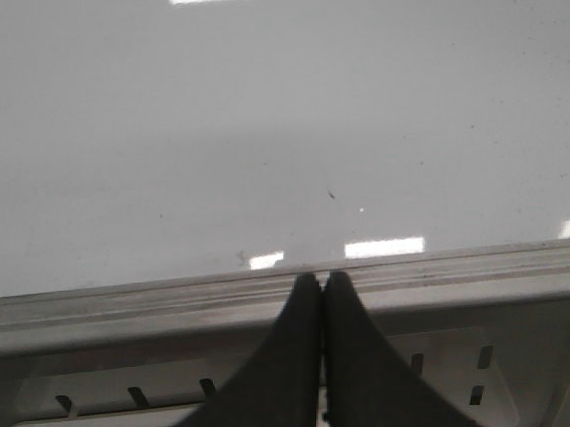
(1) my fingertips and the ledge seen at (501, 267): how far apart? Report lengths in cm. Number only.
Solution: 8.5
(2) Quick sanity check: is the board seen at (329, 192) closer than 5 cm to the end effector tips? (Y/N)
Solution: N.
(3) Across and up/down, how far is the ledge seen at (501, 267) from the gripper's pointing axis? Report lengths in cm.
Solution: 6.3 to the right, then 2.1 down
